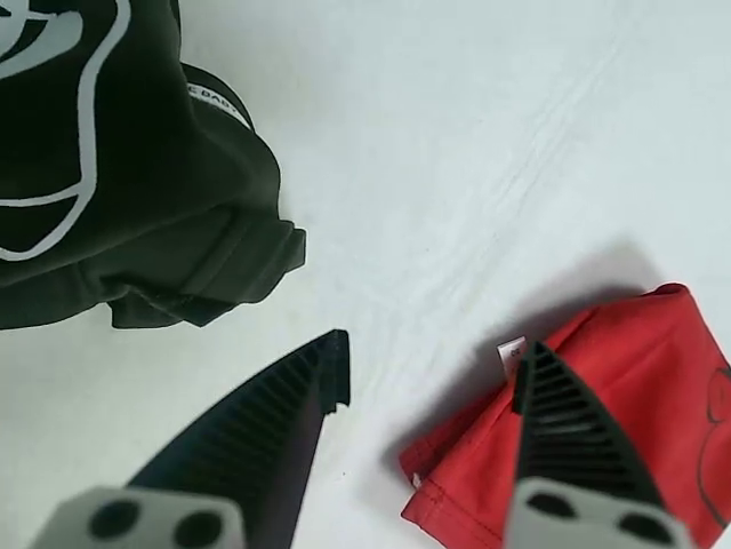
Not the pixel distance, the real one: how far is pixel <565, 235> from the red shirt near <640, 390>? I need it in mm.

79

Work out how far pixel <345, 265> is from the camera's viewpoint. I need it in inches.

9.0

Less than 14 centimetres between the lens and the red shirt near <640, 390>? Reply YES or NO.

NO.

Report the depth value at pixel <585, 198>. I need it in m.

0.245

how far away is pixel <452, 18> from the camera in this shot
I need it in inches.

8.6

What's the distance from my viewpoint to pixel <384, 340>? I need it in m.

0.239

